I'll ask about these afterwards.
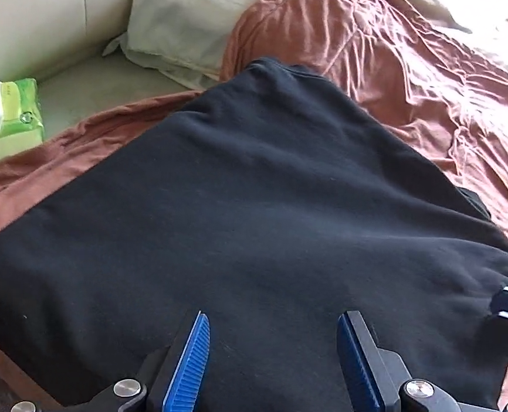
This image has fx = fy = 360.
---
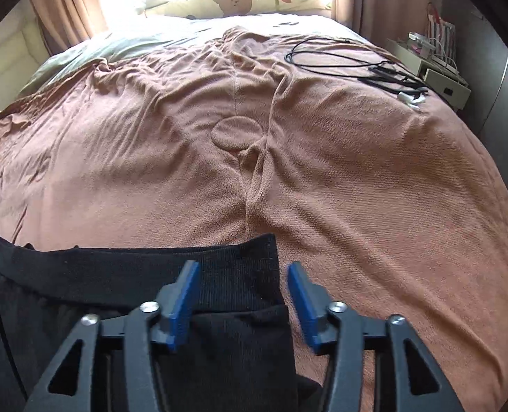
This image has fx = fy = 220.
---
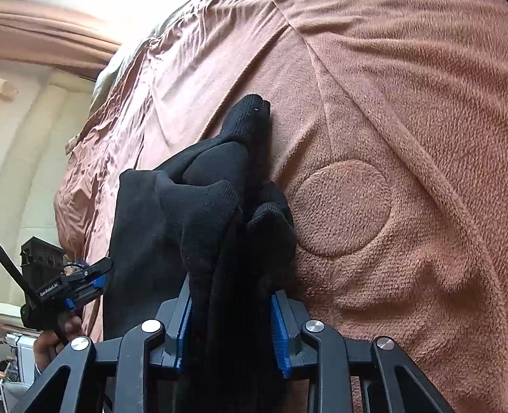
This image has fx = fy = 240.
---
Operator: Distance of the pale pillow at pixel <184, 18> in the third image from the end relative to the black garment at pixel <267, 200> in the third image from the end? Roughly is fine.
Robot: 39 cm
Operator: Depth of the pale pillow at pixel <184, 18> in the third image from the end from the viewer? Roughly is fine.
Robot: 48 cm
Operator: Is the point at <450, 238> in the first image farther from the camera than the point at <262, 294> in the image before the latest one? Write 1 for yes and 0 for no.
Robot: 1
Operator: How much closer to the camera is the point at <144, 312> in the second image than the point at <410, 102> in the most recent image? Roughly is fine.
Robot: 4 cm
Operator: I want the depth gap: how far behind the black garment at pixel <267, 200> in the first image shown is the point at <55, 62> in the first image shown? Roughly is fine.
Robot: 23 cm
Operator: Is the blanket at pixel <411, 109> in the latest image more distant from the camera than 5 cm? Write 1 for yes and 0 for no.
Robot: 1
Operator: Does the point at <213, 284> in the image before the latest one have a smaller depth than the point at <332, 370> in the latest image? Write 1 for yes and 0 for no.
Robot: 0
